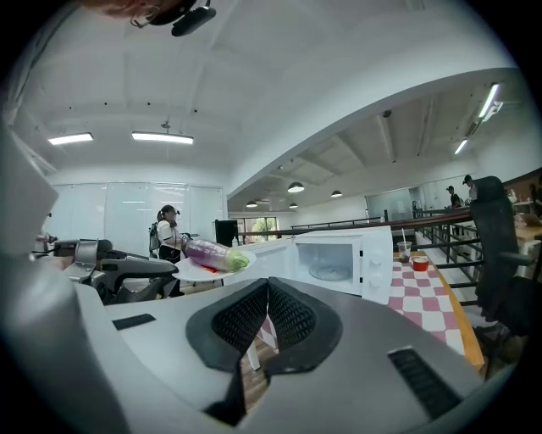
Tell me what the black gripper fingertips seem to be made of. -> They look like they're made of textured black rubber or soft plastic.
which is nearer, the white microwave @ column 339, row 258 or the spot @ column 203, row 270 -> the spot @ column 203, row 270
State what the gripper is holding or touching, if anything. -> The gripper doesn't seem to be holding anything between its black fingertips.
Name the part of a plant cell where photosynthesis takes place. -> The chloroplast
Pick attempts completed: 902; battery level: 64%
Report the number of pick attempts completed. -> 902 pick attempts
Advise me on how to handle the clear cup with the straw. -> Grip it gently around the sides and keep it upright so that nothing spills.
